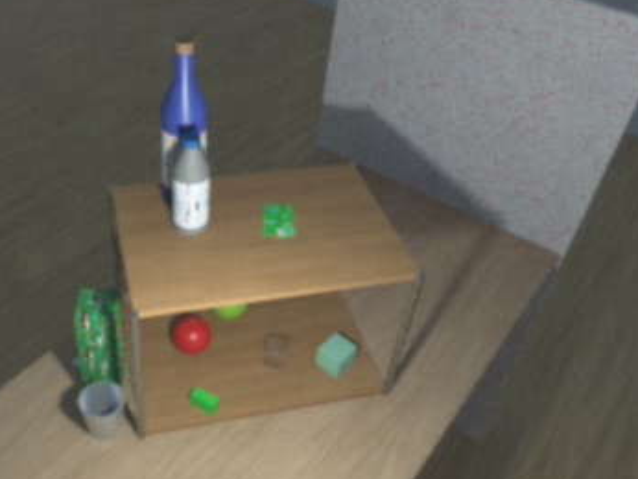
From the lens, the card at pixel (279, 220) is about 1.2 meters away.
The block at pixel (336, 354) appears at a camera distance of 1.4 meters.
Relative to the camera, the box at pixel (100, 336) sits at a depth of 1.2 meters.
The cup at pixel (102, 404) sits 1.2 meters from the camera.
